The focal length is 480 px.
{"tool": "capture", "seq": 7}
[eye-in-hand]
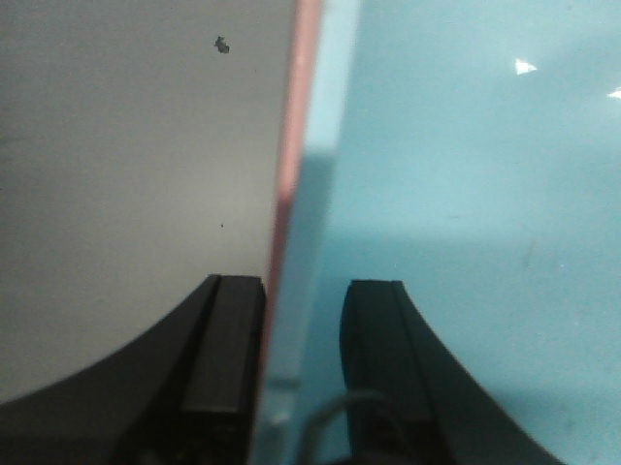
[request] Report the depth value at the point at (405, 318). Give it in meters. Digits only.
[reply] 0.099
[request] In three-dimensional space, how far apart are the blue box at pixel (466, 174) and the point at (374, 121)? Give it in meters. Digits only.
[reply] 0.041
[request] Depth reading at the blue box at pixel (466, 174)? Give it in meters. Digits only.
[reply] 0.183
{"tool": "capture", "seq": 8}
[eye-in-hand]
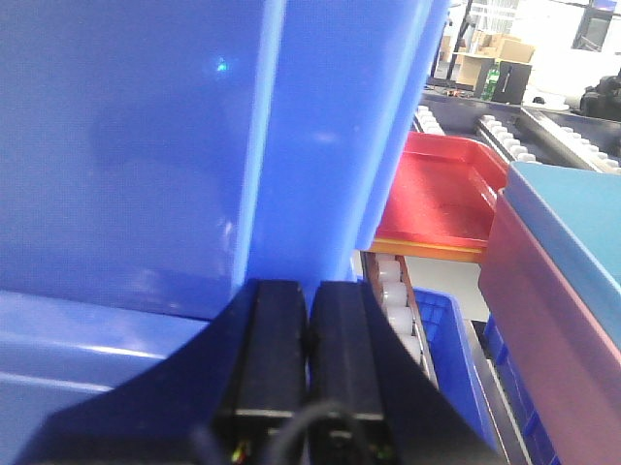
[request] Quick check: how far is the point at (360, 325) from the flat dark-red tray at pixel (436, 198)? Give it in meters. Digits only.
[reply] 0.566
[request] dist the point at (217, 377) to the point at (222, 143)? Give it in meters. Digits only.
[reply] 0.064
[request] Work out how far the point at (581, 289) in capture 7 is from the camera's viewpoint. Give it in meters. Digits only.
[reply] 0.185
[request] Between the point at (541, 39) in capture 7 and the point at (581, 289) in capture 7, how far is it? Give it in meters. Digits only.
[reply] 0.095
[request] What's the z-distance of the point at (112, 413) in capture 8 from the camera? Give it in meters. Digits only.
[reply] 0.064
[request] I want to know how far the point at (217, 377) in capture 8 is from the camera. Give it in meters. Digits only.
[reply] 0.078
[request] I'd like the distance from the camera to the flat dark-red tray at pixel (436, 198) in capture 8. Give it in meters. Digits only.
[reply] 0.639
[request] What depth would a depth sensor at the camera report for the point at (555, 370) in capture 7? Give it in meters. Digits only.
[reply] 0.187
